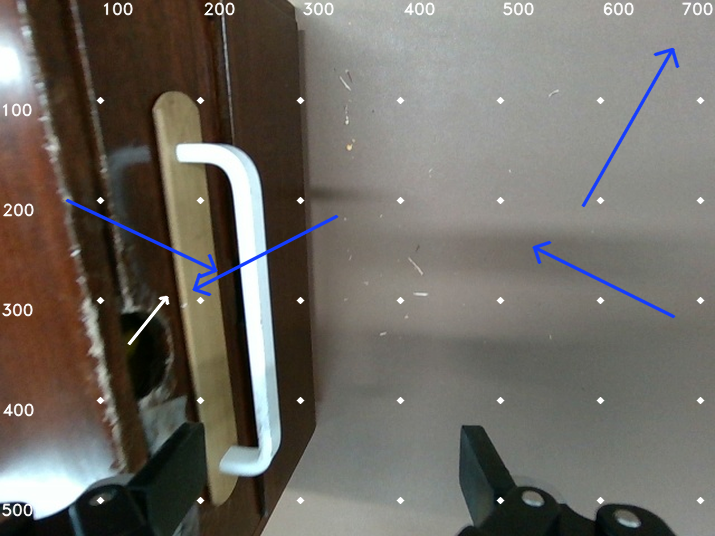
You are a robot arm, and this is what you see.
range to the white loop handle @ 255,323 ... 8 inches
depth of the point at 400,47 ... 12 inches
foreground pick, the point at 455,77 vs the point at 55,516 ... the point at 55,516
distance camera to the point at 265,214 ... 10 inches
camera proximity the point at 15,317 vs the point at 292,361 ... the point at 15,317
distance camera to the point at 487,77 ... 11 inches
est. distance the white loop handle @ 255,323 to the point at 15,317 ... 3 inches
